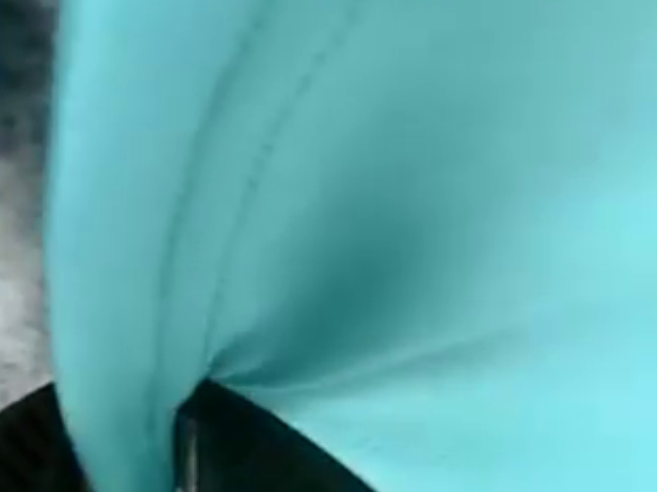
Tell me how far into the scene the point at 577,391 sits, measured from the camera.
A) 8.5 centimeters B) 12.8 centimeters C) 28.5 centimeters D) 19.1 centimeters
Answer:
B)
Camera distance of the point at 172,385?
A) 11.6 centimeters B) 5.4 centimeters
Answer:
A)
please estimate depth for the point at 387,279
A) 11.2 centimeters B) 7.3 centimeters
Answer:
A)
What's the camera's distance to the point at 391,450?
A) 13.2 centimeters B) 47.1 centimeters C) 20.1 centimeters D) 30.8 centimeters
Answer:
A)
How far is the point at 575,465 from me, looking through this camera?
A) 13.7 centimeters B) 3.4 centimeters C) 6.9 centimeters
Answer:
A)
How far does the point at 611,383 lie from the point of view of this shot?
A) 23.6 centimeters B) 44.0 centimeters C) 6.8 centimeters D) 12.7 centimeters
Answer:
D)
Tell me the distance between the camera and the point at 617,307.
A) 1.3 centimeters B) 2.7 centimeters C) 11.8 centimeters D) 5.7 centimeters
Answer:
C)
